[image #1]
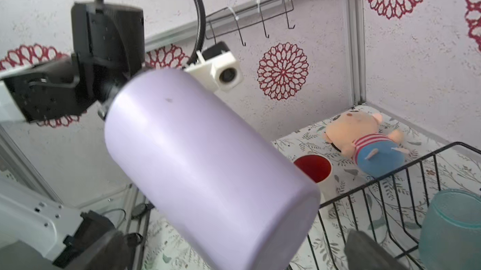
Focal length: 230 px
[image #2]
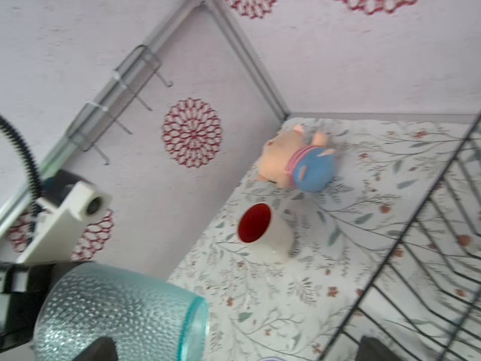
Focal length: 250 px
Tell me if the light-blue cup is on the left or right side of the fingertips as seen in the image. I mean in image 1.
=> Right
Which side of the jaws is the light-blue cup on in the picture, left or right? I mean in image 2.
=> Left
